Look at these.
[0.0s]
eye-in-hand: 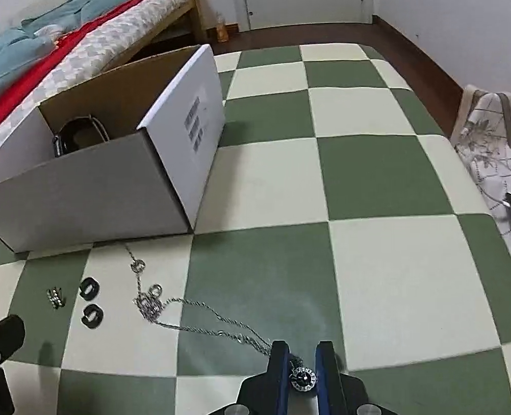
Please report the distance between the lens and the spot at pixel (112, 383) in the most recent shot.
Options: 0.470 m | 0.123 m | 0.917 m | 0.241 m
0.123 m
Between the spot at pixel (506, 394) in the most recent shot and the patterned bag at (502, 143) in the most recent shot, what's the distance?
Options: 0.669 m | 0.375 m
0.669 m
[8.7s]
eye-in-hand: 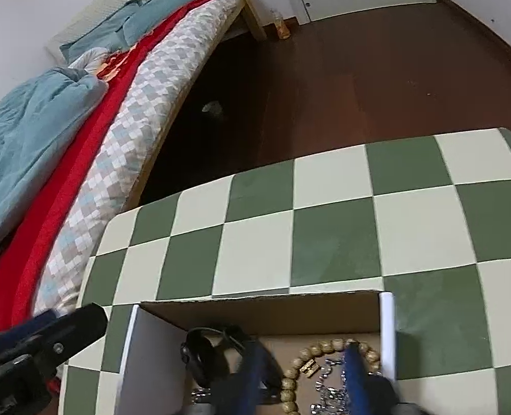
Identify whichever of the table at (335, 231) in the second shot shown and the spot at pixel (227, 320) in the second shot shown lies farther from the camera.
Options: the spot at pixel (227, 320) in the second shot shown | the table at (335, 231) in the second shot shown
the table at (335, 231) in the second shot shown
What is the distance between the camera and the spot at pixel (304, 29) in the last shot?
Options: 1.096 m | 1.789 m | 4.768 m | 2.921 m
1.789 m
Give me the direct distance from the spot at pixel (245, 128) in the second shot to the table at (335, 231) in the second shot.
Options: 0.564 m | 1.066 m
1.066 m
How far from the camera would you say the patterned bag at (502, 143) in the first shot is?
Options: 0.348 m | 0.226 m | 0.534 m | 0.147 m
0.534 m
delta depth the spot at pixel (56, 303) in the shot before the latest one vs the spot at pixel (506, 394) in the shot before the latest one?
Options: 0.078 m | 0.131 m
0.078 m
